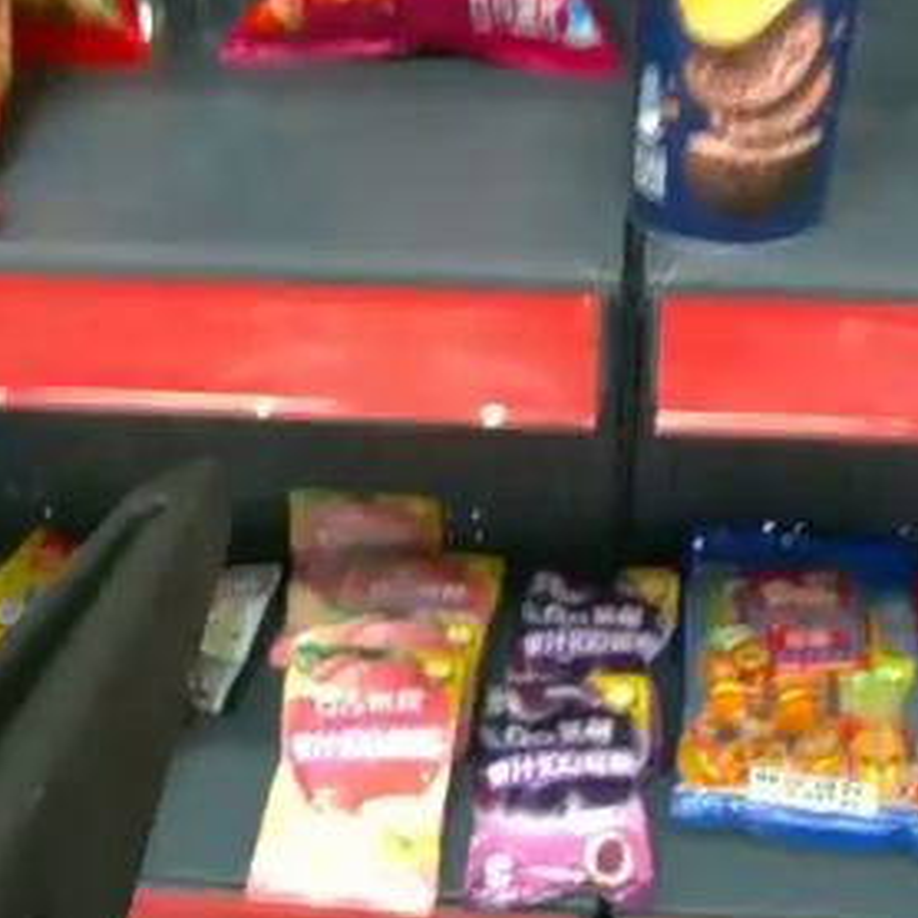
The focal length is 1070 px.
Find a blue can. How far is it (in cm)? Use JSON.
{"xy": [741, 74], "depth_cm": 30.0}
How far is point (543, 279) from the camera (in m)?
0.321
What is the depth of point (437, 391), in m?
0.331
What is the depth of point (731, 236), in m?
0.332
